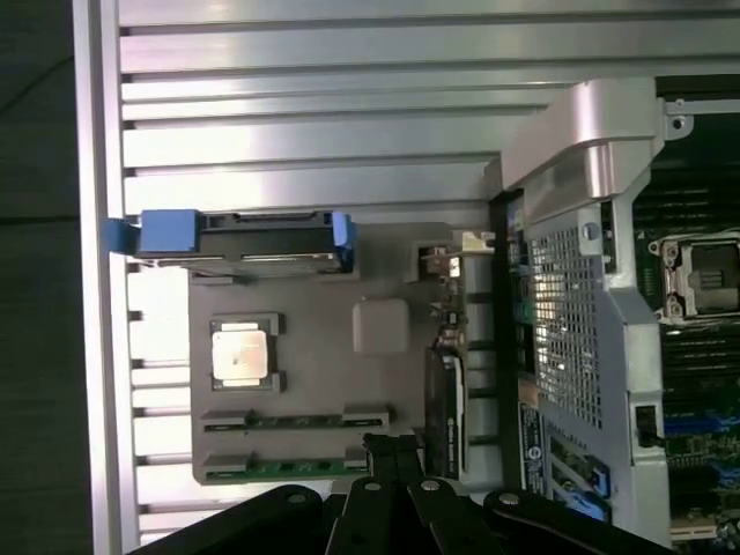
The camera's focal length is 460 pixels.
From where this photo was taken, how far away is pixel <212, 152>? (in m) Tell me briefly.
Around 0.380 metres.
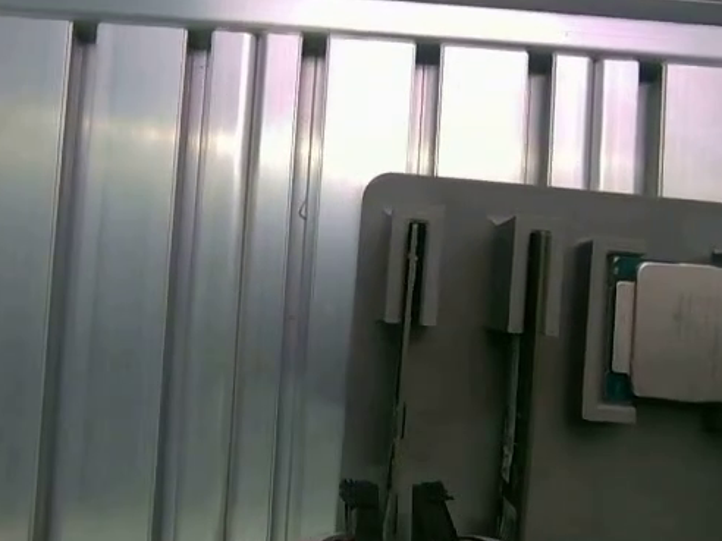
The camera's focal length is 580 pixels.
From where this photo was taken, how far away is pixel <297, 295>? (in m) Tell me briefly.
Around 0.197 metres.
